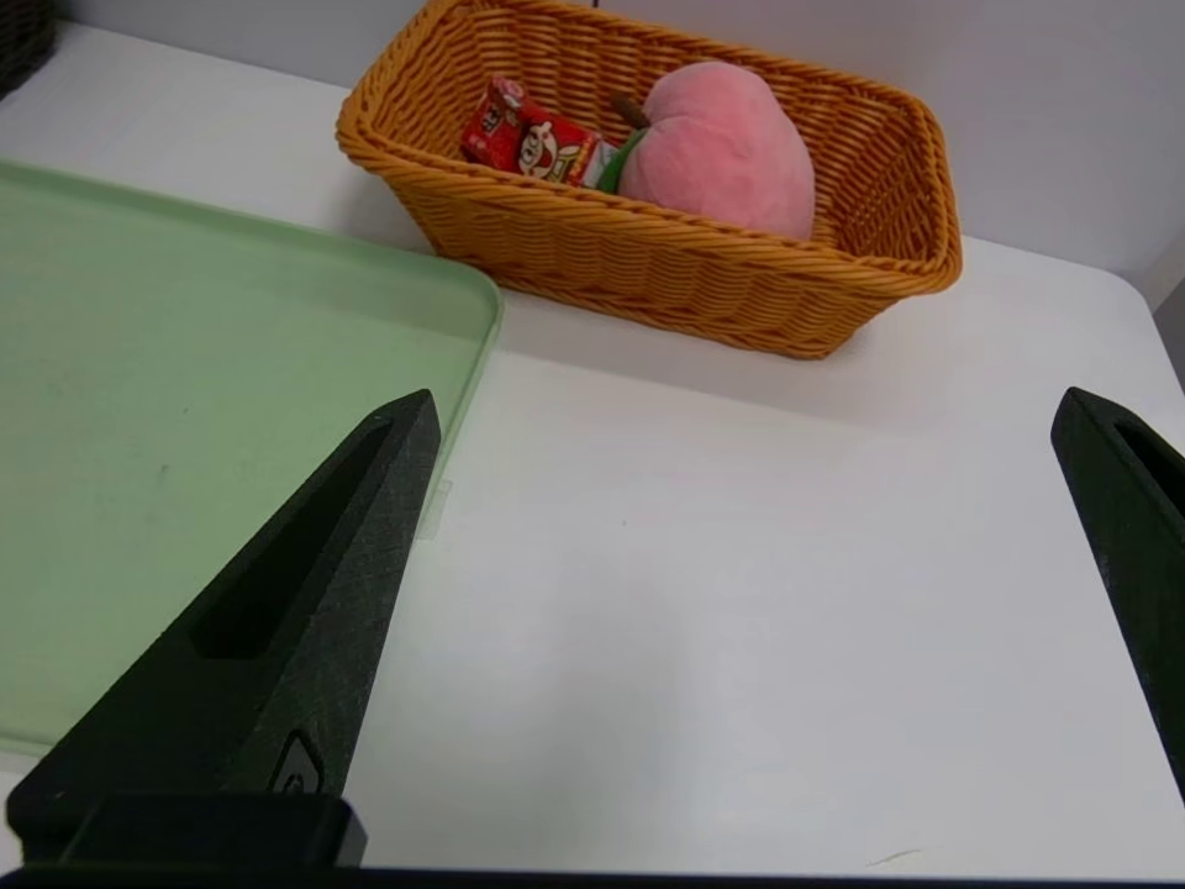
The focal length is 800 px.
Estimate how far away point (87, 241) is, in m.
0.391
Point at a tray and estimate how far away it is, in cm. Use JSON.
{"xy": [143, 343], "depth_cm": 35.8}
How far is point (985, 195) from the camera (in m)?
0.530
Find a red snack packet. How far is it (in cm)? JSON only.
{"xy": [522, 140], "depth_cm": 42.8}
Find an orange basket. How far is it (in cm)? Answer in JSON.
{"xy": [736, 285], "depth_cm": 38.3}
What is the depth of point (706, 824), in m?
0.276
